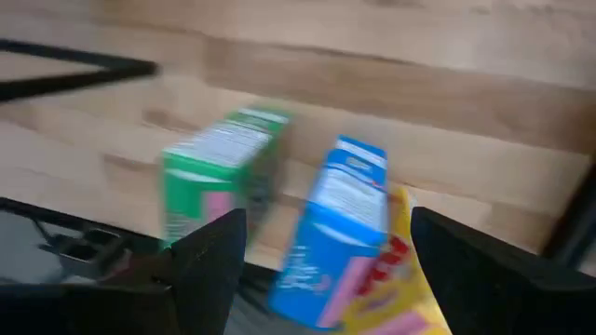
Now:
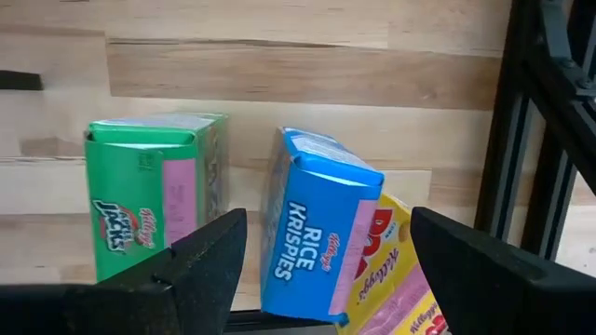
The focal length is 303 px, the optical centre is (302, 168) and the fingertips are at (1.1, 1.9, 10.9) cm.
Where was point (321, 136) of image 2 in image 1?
[371, 154]
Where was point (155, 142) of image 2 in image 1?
[207, 173]
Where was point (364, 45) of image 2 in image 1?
[445, 64]
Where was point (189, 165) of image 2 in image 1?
[228, 192]
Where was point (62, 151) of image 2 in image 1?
[168, 123]
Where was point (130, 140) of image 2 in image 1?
[191, 168]
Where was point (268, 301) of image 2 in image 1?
[271, 300]
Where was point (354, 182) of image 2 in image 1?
[352, 240]
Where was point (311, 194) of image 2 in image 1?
[313, 242]
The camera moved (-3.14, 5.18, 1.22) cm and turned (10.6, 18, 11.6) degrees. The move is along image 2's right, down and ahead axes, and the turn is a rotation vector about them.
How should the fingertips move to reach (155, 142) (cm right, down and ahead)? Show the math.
Match in image 1: (207, 173)
Lens distortion: small
Without the rotation = (207, 173) rotated by (-10.6, -18, -11.6) degrees = (92, 270)
Shift in y = 270 - 142 = 128 px
Pixels from centre = 270 - 168 = 102 px
Depth = (focal length * move down - pixels from centre * move ahead) / shift = (303 * 5.18 - 102 * 1.22) / 128 = (1569.54 - 124.44) / 128 = 1445.1 / 128 = 11.3 cm
Right of the camera = (x - centre x) * depth / focal length = (155 - 302) * 11.3 / 303 = -5.5 cm
Down from the camera = (y - centre y) * depth / focal length = (142 - 168) * 11.3 / 303 = -1.0 cm
Offset = (right, down, depth) - fingertips = (-5.5, -1.0, 11.3) - (1.1, 1.9, 10.9) = (-6.6, -2.9, 0.4) cm
Between the fingers? no
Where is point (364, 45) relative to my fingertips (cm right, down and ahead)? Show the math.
Match in image 1: (445, 64)
Lens distortion: small
Without the rotation = (445, 64) rotated by (-10.6, -18, -11.6) degrees = (322, 115)
Shift in y = 115 - 45 = 70 px
Pixels from centre = 115 - 168 = -53 px
Depth = (focal length * move down - pixels from centre * move ahead) / shift = (303 * 5.18 - (-53) * 1.22) / 70 = (1569.54 - (-64.66)) / 70 = 1634.2 / 70 = 23.3 cm
Right of the camera = (x - centre x) * depth / focal length = (364 - 302) * 23.3 / 303 = 4.8 cm
Down from the camera = (y - centre y) * depth / focal length = (45 - 168) * 23.3 / 303 = -9.5 cm
Offset = (right, down, depth) - fingertips = (4.8, -9.5, 23.3) - (1.1, 1.9, 10.9) = (3.7, -11.4, 12.4) cm
Between the fingers? no
